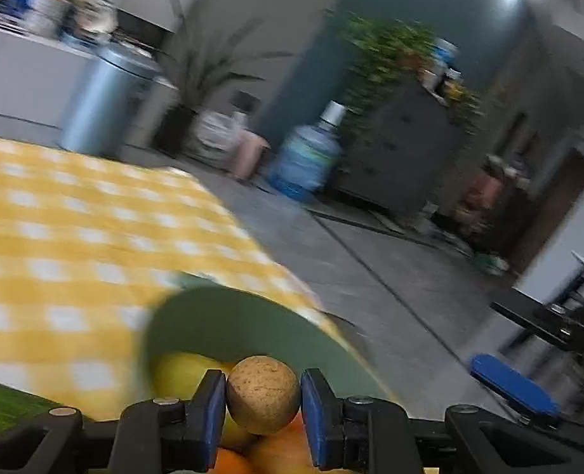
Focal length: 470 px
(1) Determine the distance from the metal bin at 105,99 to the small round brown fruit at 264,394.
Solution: 5.1ft
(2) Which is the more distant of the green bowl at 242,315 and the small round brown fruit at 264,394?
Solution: the green bowl
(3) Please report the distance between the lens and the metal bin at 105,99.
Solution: 4.8ft
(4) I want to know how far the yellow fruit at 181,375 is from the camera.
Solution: 0.8ft
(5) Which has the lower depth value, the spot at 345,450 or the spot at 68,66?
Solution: the spot at 345,450
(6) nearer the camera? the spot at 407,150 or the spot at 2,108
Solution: the spot at 2,108
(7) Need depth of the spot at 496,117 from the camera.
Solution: 13.6ft
